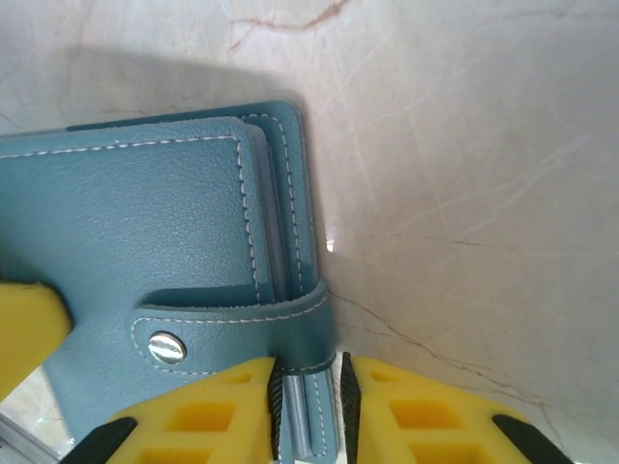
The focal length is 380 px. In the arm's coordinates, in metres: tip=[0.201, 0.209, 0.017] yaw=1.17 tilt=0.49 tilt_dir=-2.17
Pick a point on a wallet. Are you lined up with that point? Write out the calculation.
Wallet: pixel (168, 224)
Where the gripper would land: (311, 376)
Offset right in the image ≈ -0.030 m
Offset up in the image ≈ 0.038 m
Image right, in the arm's axes = (cos(yaw), sin(yaw)) = (cos(1.17), sin(1.17)) = (0.390, 0.921)
Image up, in the arm's axes = (-sin(yaw), cos(yaw)) = (-0.921, 0.390)
Move = offset right × image right + offset up × image up = -0.030 × (0.390, 0.921) + 0.038 × (-0.921, 0.390) = (-0.047, -0.013) m
Goal = tip + move = (0.201, 0.209) + (-0.047, -0.013) = (0.154, 0.196) m
Length of the move = √((-0.047)² + (-0.013)²) = 0.049 m
Lined up (within 0.02 m)? 0.049 ≥ 0.02, so no
